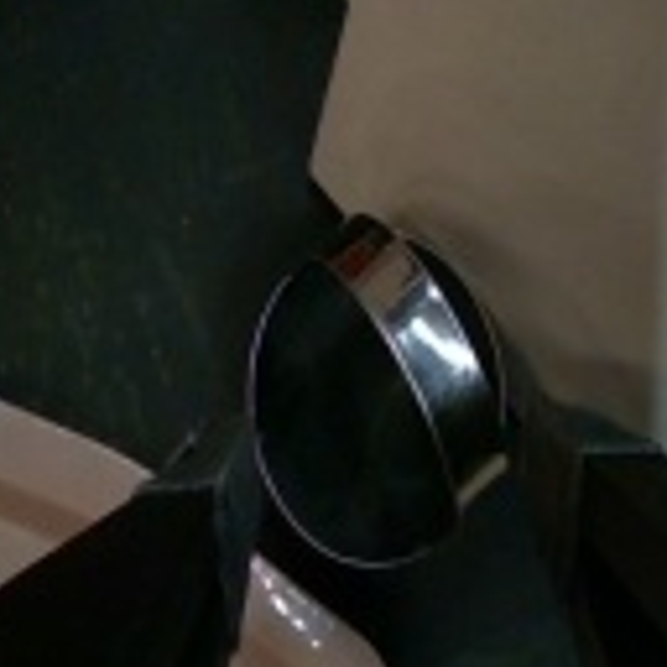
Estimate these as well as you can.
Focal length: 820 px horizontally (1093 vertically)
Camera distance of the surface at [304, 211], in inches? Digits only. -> 9.1
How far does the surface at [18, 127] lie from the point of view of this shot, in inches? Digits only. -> 8.9
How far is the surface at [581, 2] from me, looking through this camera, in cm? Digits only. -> 11.5
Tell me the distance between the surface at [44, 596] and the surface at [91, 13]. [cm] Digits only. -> 17.7
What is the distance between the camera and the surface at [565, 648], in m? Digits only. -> 0.218
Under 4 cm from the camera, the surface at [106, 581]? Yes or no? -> no
